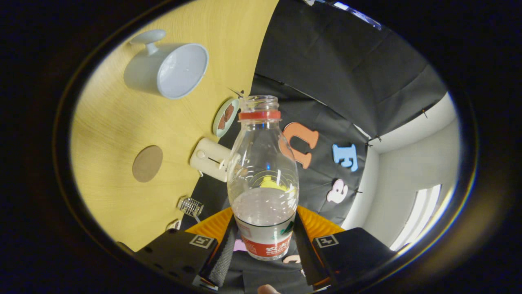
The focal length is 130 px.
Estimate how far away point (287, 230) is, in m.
0.098
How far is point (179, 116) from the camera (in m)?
0.287
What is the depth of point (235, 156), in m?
0.096
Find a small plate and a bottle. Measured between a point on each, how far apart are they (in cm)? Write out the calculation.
Small plate: at (233, 101), depth: about 55.7 cm
Bottle: at (262, 176), depth: about 8.8 cm
Difference in the image plane: about 31.7 cm
Depth difference = 55.7 - 8.8 = 46.9 cm
Distance = sqrt(difference in the image plane^2 + depth difference^2) = sqrt(31.7^2 + 46.9^2) = 56.6 cm
